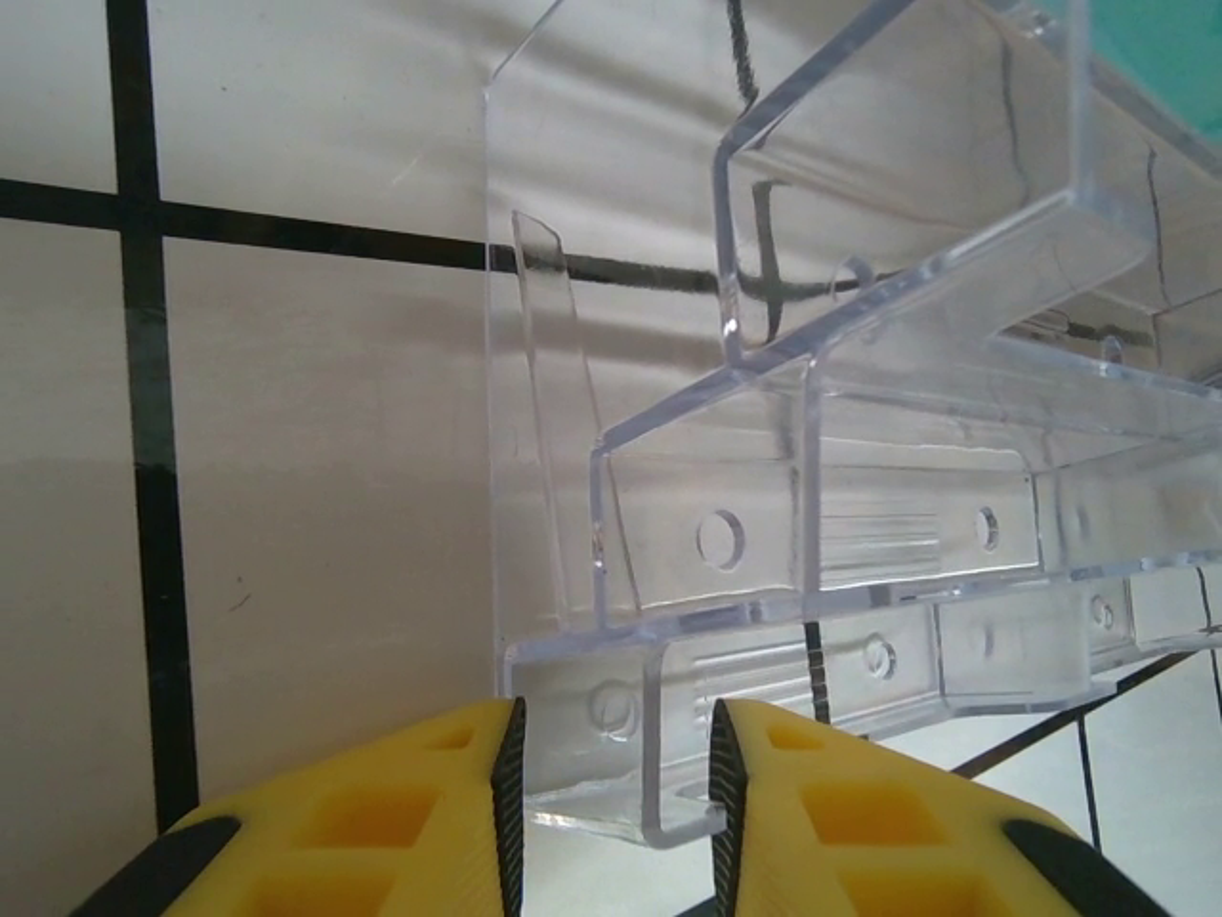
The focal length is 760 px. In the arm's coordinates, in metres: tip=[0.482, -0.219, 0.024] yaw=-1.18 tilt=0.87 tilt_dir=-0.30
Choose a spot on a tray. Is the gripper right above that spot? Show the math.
Tray: at (669, 765)
Spot straight below the gripper: (563, 723)
Error right in the picture ≈ 0.018 m
Error up in the picture ≈ -0.008 m
Picture right, in the arm's axes = (cos(yaw), sin(yaw)) = (cos(-1.18), sin(-1.18)) = (0.381, -0.925)
Picture up, in the arm's axes = (-sin(yaw), cos(yaw)) = (0.925, 0.381)
Move = error right * picture right + error up * picture up = 0.018 * (0.381, -0.925) + (-0.008) * (0.925, 0.381) = (-0.001, -0.020) m
Goal = tip + move = (0.482, -0.219) + (-0.001, -0.020) = (0.481, -0.239) m
Distance to move = sqrt((-0.001)^2 + (-0.020)^2) = 0.02002 m
Lined up (within 0.02 m)? 0.02002 >= 0.02, so no
